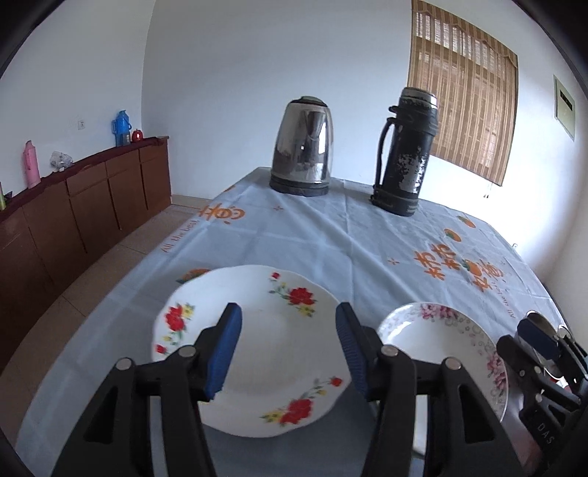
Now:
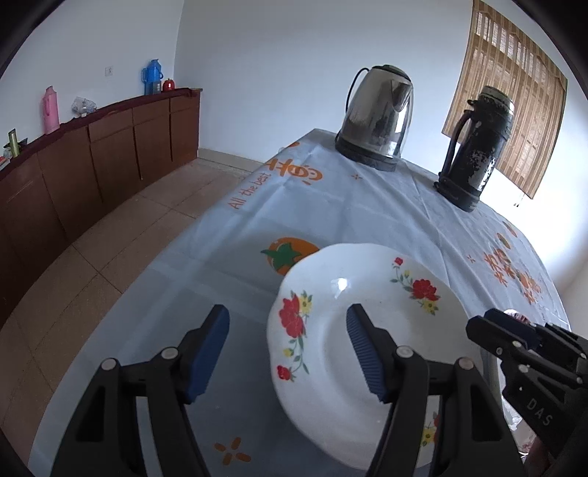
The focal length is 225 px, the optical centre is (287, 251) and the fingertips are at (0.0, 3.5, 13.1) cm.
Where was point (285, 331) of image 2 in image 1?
[168, 326]
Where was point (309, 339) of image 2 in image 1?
[188, 333]
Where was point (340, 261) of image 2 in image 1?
[220, 281]
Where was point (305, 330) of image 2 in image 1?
[185, 327]
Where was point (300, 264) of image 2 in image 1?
[185, 285]
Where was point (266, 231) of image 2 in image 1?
[182, 266]
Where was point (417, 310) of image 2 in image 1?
[294, 314]
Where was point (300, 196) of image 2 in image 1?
[218, 235]
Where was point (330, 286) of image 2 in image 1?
[211, 299]
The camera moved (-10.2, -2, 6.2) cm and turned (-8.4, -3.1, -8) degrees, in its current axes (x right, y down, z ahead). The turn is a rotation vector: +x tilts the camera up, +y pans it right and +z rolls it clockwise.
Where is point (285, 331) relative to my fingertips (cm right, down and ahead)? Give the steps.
Same point in image 1: (168, 326)
Lens distortion: too large to triangulate
Depth ~ 12.3 cm
Right of the camera ~ -0.1 cm
Down from the camera ~ 4.6 cm
From the fingertips = (right, down, depth) - fingertips = (-0.1, 4.6, 12.3) - (0.0, 3.5, 13.1) = (-0.1, 1.1, -0.8) cm
Is that point where the fingertips would close? yes
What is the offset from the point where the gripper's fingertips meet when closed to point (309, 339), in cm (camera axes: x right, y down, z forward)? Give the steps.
Same point in image 1: (188, 333)
Lens distortion: too large to triangulate
Depth ~ 13.6 cm
Right of the camera ~ 1.4 cm
Down from the camera ~ 5.7 cm
From the fingertips = (right, down, depth) - fingertips = (1.4, 5.7, 13.6) - (0.0, 3.5, 13.1) = (1.4, 2.2, 0.5) cm
Is that point where the fingertips would close? no
